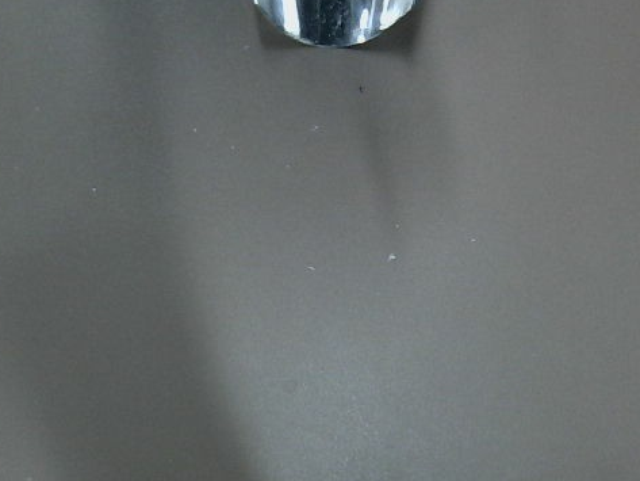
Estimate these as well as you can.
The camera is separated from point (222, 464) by 0.310 m.
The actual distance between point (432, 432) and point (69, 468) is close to 0.182 m.
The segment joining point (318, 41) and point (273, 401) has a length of 0.172 m.
